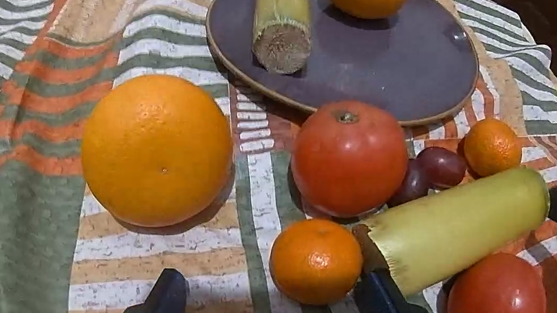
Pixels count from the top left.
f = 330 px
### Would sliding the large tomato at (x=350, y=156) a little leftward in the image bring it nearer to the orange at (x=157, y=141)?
yes

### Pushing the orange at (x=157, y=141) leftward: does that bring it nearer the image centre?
no

